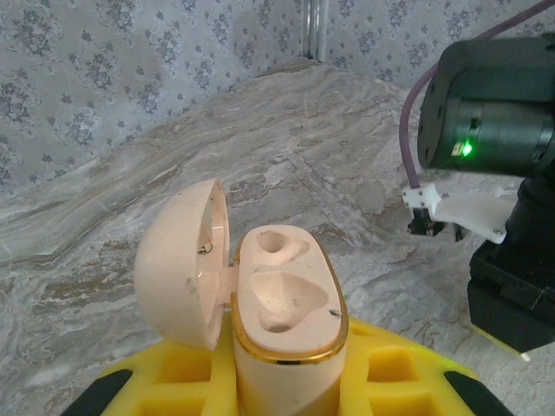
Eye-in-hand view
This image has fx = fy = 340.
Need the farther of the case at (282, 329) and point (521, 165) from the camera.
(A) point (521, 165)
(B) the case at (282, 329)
(A) point (521, 165)
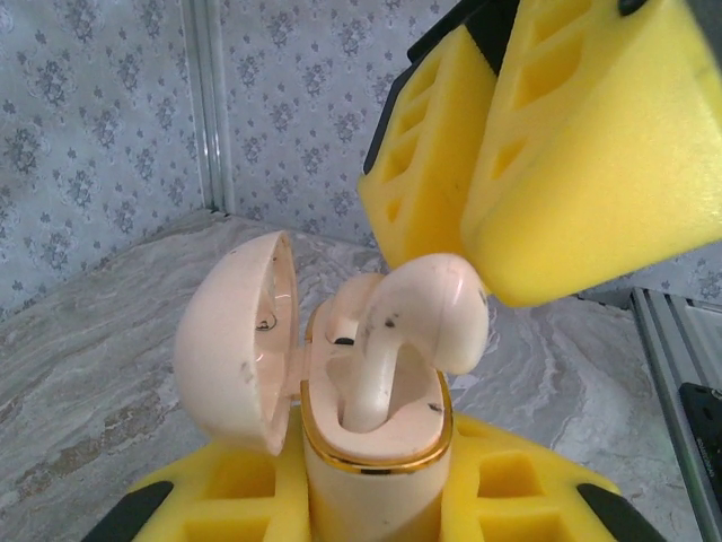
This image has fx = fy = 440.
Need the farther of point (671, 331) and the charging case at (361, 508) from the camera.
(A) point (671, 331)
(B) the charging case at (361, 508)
(A) point (671, 331)
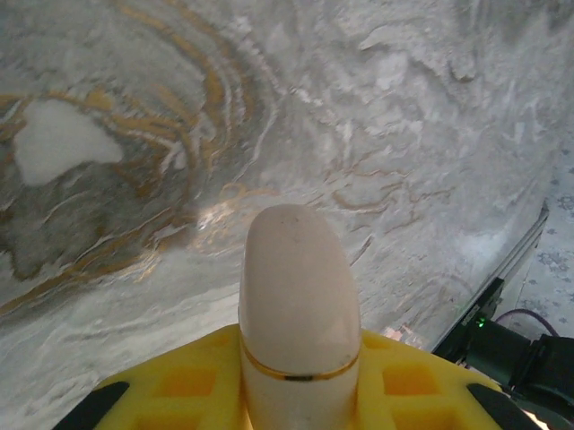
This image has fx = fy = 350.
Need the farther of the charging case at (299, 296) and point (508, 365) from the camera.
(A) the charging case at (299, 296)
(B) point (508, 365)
(B) point (508, 365)
